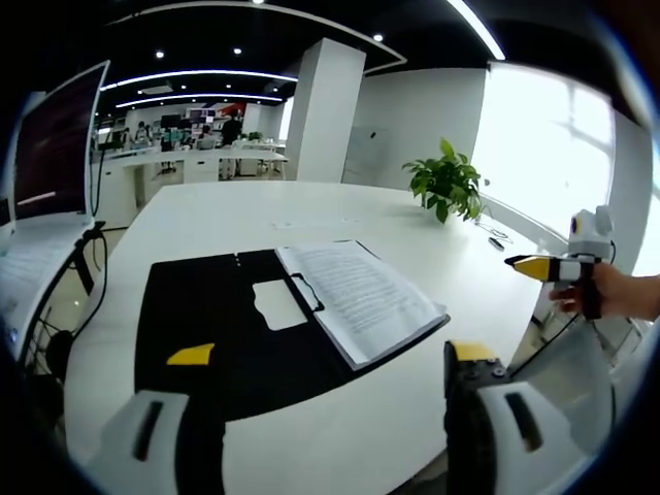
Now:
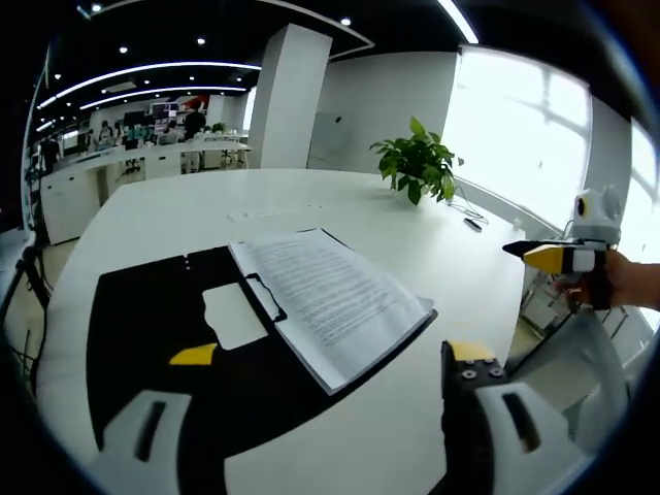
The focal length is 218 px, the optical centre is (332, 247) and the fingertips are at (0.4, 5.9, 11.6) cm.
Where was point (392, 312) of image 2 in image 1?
[411, 312]
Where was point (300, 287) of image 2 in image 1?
[336, 286]
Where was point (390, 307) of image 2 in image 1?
[409, 308]
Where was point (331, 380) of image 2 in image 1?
[357, 358]
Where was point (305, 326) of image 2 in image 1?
[339, 316]
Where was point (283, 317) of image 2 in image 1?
[321, 308]
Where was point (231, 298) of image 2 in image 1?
[277, 291]
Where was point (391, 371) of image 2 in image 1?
[405, 359]
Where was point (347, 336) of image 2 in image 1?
[371, 327]
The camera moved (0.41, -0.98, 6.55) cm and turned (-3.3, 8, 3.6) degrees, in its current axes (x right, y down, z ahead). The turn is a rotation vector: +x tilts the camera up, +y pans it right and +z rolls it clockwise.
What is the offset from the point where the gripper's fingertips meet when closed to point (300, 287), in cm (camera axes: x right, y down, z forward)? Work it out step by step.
Match in image 1: (336, 286)
Lens distortion: small
With the camera's turn undone = (336, 286) rotated by (3.3, -8, -3.6) degrees = (308, 274)
Parallax in y = 274 - 287 = -13 px
Pixels from centre = 274 - 247 = 27 px
Depth = (focal length × move down - pixels from centre × move ahead) / parallax = (218 × (-0.98) - 27 × 6.55) / (-13) = (-213.64 - 176.85) / (-13) = -390.49 / (-13) = 30.0 cm
Right of the camera = (x - centre x) × depth / focal length = (300 - 332) × 30.0 / 218 = -4.4 cm
Down from the camera = (y - centre y) × depth / focal length = (287 - 247) × 30.0 / 218 = 5.5 cm
From the fingertips = (right, down, depth) - fingertips = (-4.4, 5.5, 30.0) - (0.4, 5.9, 11.6) = (-4.8, -0.4, 18.4) cm
Between the fingers? no
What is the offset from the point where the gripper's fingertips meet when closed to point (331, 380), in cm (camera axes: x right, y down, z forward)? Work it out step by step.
Match in image 1: (357, 358)
Lens distortion: too large to triangulate
Depth ≈ 18.7 cm
Right of the camera ≈ -0.1 cm
Down from the camera ≈ 13.1 cm
From the fingertips = (right, down, depth) - fingertips = (-0.1, 13.1, 18.7) - (0.4, 5.9, 11.6) = (-0.5, 7.2, 7.1) cm
Between the fingers? no
